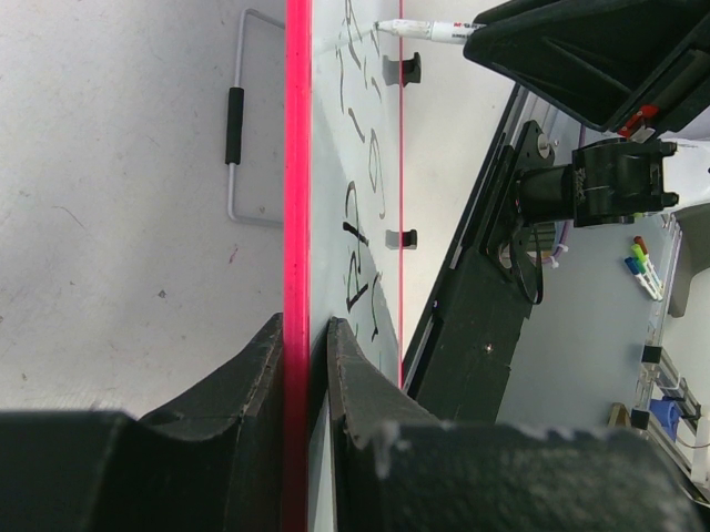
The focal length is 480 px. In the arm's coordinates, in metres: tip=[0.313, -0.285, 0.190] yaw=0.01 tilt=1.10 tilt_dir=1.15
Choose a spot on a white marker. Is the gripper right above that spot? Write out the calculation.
White marker: at (440, 32)
Where the gripper would land: (131, 310)
Gap right in the picture ≈ 0.101 m
Gap up in the picture ≈ 0.144 m
Picture right, in the arm's axes = (cos(yaw), sin(yaw)) = (cos(0.01), sin(0.01)) = (1.000, 0.010)
Picture up, in the arm's axes = (-sin(yaw), cos(yaw)) = (-0.010, 1.000)
Move = gap right × picture right + gap up × picture up = 0.101 × (1.000, 0.010) + 0.144 × (-0.010, 1.000) = (0.100, 0.145) m
New position = tip + move = (0.313, -0.285) + (0.100, 0.145) = (0.413, -0.140) m
Length of the move = √(0.100² + 0.145²) = 0.176 m
Lined up (within 0.02 m)? 0.176 ≥ 0.02, so no
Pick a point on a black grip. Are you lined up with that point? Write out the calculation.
Black grip: at (235, 96)
Where the gripper would land: (131, 310)
Gap right in the picture ≈ 0.064 m
Gap up in the picture ≈ 0.149 m
Picture right, in the arm's axes = (cos(yaw), sin(yaw)) = (cos(0.01), sin(0.01)) = (1.000, 0.010)
Picture up, in the arm's axes = (-sin(yaw), cos(yaw)) = (-0.010, 1.000)
Move = gap right × picture right + gap up × picture up = 0.064 × (1.000, 0.010) + 0.149 × (-0.010, 1.000) = (0.063, 0.150) m
New position = tip + move = (0.313, -0.285) + (0.063, 0.150) = (0.376, -0.135) m
Length of the move = √(0.063² + 0.150²) = 0.163 m
Lined up (within 0.02 m)? 0.163 ≥ 0.02, so no
